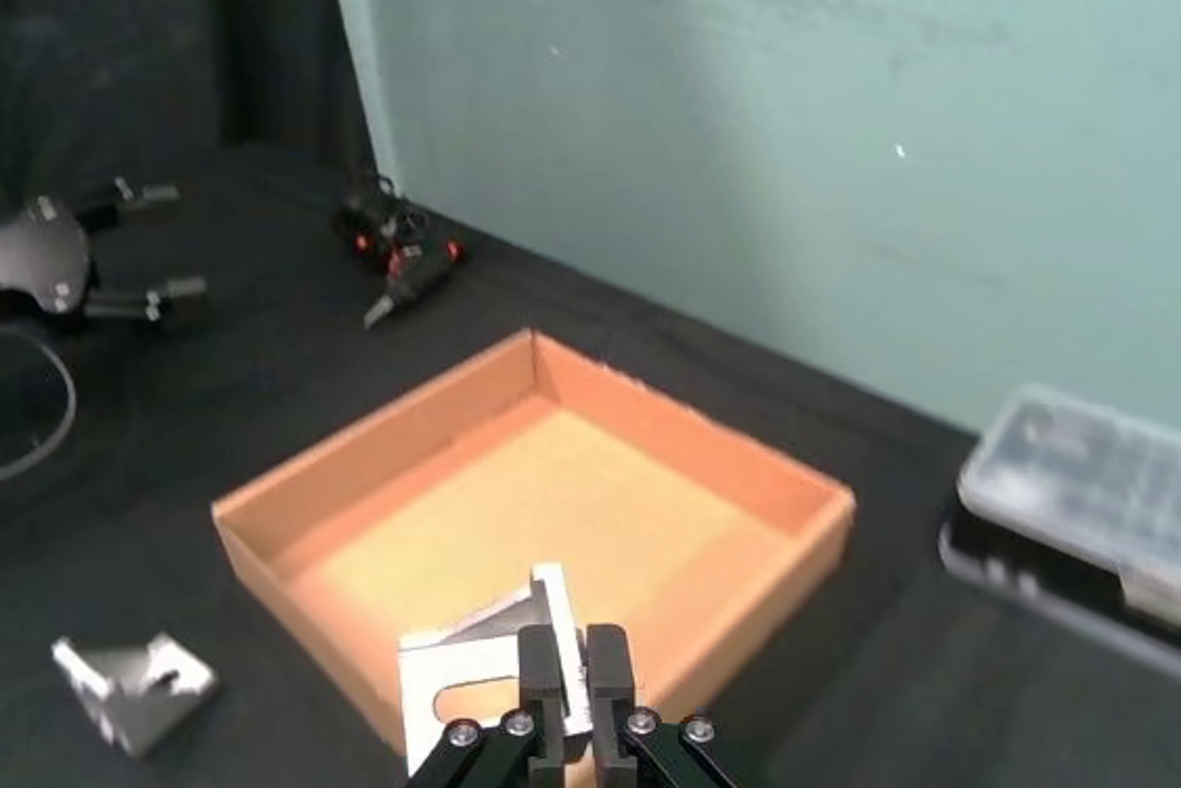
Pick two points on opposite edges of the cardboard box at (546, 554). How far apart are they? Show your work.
Actual size ≈ 21.3 cm
Endpoints: (331, 675), (752, 440)
Size in pixels = √((752 - 331)² + (675 - 440)²) = 482 px
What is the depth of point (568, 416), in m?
0.47
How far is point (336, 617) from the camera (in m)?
0.36
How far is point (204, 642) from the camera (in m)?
0.35
